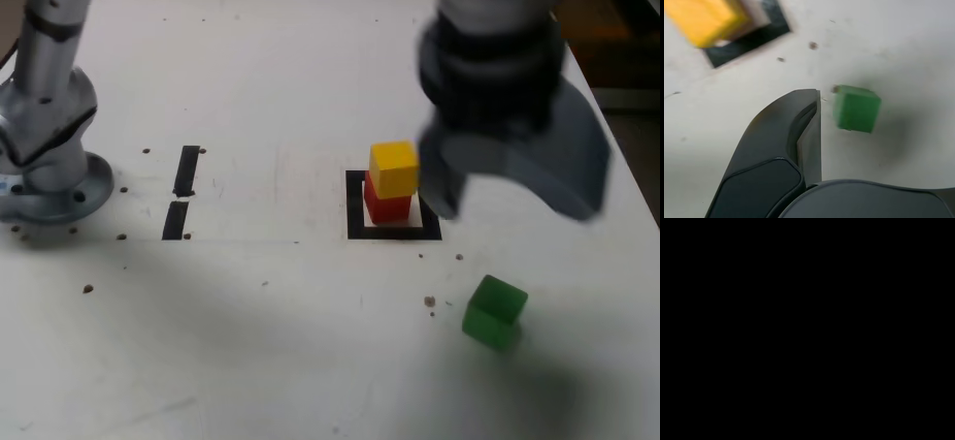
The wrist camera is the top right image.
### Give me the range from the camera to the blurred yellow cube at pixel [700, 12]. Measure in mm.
182 millimetres

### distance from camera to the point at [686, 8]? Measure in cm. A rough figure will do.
18 centimetres

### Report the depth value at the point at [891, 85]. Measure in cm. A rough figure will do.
28 centimetres

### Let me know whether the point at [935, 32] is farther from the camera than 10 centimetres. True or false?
true

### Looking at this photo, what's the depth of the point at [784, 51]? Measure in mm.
257 millimetres

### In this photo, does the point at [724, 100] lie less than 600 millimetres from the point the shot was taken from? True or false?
true

